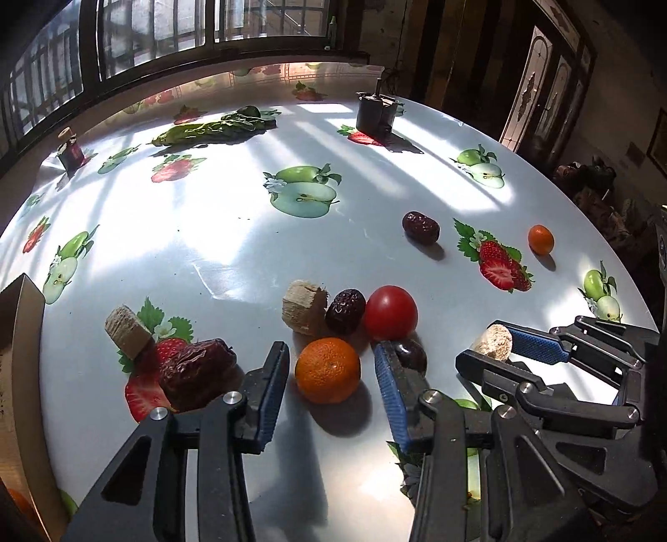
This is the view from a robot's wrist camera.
In terms of distance to the camera, which is greater: the spot at [301, 275] or the spot at [297, 303]? -> the spot at [301, 275]
In terms of distance to the camera, which is greater: the spot at [228, 401] or the spot at [483, 387]? -> the spot at [483, 387]
In terms of distance to the camera, which is greater: the spot at [433, 98] or the spot at [391, 350]? -> the spot at [433, 98]
the depth at the spot at [455, 187]? -> 25.8 cm
